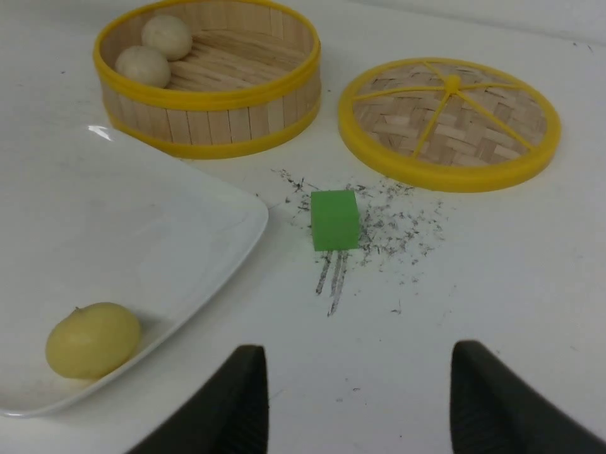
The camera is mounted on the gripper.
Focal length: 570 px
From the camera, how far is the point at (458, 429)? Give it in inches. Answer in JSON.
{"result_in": 4.3}
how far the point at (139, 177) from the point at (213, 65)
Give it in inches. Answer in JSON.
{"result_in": 6.7}
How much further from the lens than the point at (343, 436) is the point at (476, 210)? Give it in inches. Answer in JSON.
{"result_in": 6.0}
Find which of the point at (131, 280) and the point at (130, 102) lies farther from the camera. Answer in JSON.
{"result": "point at (130, 102)"}
